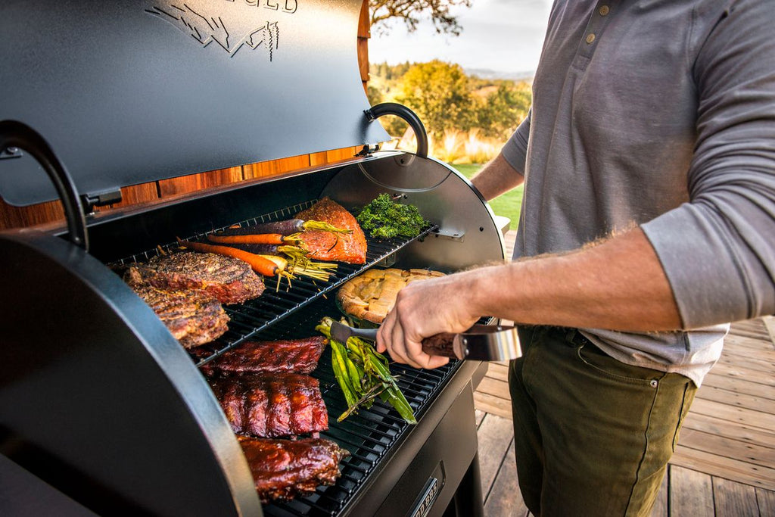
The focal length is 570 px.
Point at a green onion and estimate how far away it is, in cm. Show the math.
Position in the image: (363, 375)
Endpoints: (319, 325), (410, 423)
Span in pixels = sqrt((410 - 319)**2 + (423 - 325)**2) = 134 px
Real span ~ 23.6 cm
Distance = focal length * real span / span in pixels = 570 * 23.6 / 134 = 100.4 cm
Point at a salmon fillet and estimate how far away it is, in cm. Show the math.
Position in the image: (332, 239)
Endpoints: (309, 208), (362, 263)
Span in pixels = sqrt((362 - 309)**2 + (263 - 208)**2) = 76 px
Real span ~ 15.0 cm
Distance = focal length * real span / span in pixels = 570 * 15.0 / 76 = 112.5 cm
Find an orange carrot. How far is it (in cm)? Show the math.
Position in the image: (236, 253)
Endpoints: (178, 238), (281, 271)
Span in pixels = sqrt((281 - 178)**2 + (271 - 238)**2) = 108 px
Real span ~ 19.4 cm
Distance = focal length * real span / span in pixels = 570 * 19.4 / 108 = 102.4 cm
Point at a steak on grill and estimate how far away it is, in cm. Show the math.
Position in the image: (198, 276)
Endpoints: (127, 268), (262, 282)
Span in pixels = sqrt((262 - 127)**2 + (282 - 268)**2) = 136 px
Real span ~ 22.0 cm
Distance = focal length * real span / span in pixels = 570 * 22.0 / 136 = 92.2 cm
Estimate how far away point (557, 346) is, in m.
1.010
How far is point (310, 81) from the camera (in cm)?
112.6
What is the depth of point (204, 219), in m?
1.127
